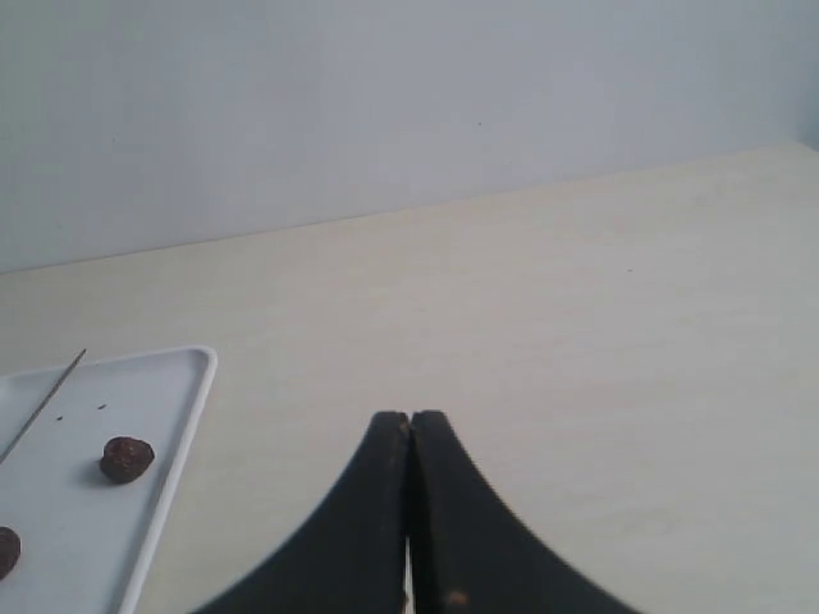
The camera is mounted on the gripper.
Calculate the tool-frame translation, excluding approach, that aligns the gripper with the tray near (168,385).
17.3 centimeters to the left; 16.5 centimeters down

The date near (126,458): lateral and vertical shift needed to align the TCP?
16.6 centimeters to the left; 16.3 centimeters down

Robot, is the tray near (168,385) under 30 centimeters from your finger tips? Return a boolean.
false

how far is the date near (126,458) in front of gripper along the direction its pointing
22.3 centimeters

